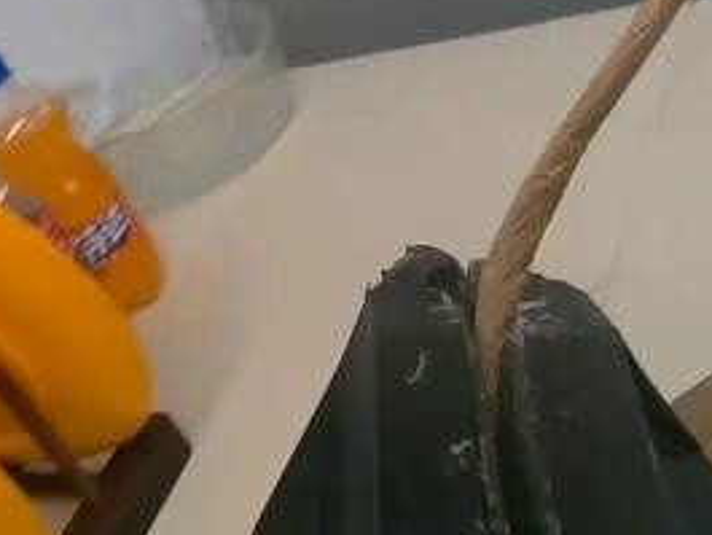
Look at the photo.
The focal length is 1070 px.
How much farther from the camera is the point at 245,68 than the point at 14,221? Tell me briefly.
By about 34.5 centimetres.

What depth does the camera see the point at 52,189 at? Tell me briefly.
54.8 centimetres, roughly.

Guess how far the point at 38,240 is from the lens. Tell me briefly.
37.1 centimetres or so.

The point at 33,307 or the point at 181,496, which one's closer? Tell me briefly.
The point at 33,307, it seems.

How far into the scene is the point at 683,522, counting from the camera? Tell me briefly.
About 6.4 centimetres.

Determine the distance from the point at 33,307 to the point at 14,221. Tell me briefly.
Close to 3.3 centimetres.

